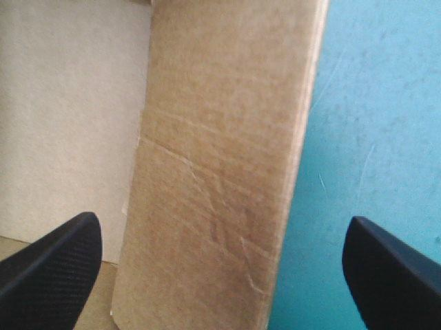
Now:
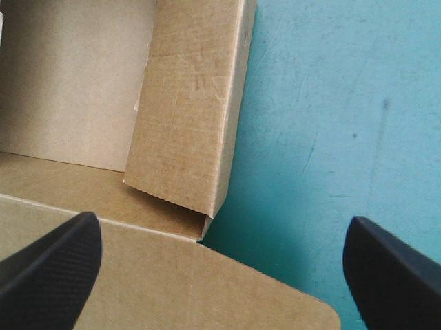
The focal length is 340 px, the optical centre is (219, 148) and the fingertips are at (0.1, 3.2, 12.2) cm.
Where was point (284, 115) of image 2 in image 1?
[336, 201]
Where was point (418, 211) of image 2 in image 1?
out of view
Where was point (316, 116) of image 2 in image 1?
[384, 206]
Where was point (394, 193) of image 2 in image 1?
out of view
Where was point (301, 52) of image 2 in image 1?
[369, 109]
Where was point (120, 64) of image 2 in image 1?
[99, 116]
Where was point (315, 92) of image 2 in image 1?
[386, 171]
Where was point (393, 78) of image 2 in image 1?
out of view
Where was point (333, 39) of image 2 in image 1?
[421, 91]
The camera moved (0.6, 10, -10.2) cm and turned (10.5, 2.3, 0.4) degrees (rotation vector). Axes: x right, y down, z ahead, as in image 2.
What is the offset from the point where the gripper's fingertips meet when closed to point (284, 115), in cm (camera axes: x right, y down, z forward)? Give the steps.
In image 1: (336, 201)
Lens distortion: small
Without the rotation = (336, 201) rotated by (-10.5, -2.3, -0.4) degrees = (327, 265)
Disparity in y = 265 − 115 = 150 px
Pixels from centre = 265 − 148 = 117 px
Depth = (focal length × move down − pixels from centre × move ahead) ÷ disparity = (340 × 10 − 117 × (-10.2)) ÷ 150 = (3400 − (-1193.4)) ÷ 150 = 4593.4 ÷ 150 = 30.6 cm
Right of the camera = (x − centre x) × depth ÷ focal length = (284 − 219) × 30.6 ÷ 340 = 5.8 cm
Down from the camera = (y − centre y) × depth ÷ focal length = (115 − 148) × 30.6 ÷ 340 = -3.0 cm
From the fingertips = (right, down, depth) − fingertips = (5.8, -3.0, 30.6) − (0.1, 3.2, 12.2) = (5.7, -6.2, 18.4) cm
Between the fingers? no
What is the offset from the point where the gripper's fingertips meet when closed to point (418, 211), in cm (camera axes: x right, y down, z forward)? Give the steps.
In image 1: out of view, so can't triangulate
Depth ≈ 29.0 cm
Right of the camera ≈ 16.8 cm
Down from the camera ≈ 5.3 cm
From the fingertips = (right, down, depth) − fingertips = (16.8, 5.3, 29.0) − (0.1, 3.2, 12.2) = (16.7, 2.1, 16.8) cm
Between the fingers? no
